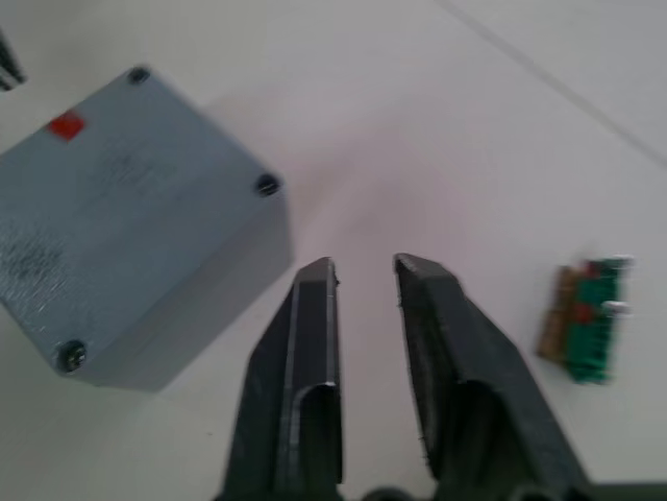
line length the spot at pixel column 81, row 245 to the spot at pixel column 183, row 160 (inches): 1.6
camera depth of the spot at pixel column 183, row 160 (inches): 5.4
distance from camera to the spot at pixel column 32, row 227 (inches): 4.9
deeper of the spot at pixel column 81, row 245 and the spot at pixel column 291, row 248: spot at pixel column 291, row 248
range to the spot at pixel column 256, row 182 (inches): 5.3
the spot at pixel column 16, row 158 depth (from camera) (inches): 5.3
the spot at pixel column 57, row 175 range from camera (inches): 5.2
